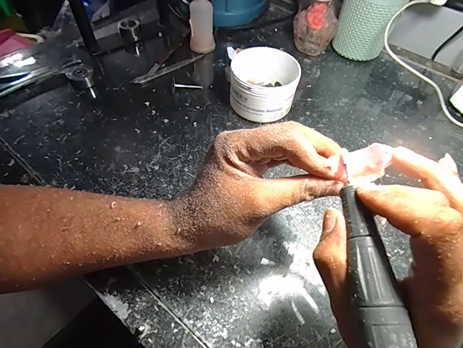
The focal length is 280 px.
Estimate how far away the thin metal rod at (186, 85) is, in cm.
42.4
